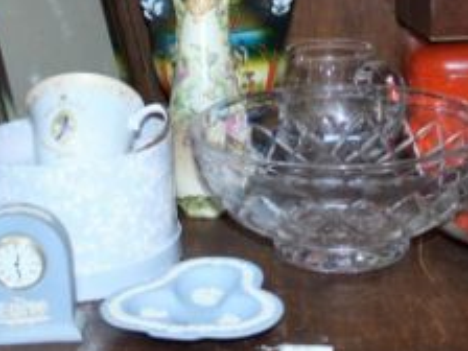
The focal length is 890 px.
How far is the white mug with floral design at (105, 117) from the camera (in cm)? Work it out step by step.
Endpoints: (28, 119), (165, 108)
Physical size ≈ 10.9 cm
Apparent size = √((165 - 28)² + (119 - 108)²) = 137 px
Depth = focal length × physical size / apparent size = 890 × 10.9 / 137 = 70.8 cm
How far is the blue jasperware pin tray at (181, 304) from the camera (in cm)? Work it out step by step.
Endpoints: (98, 309), (283, 303)
Physical size ≈ 13.9 cm
Apparent size = √((283 - 98)² + (309 - 303)²) = 185 px
Depth = focal length × physical size / apparent size = 890 × 13.9 / 185 = 66.9 cm
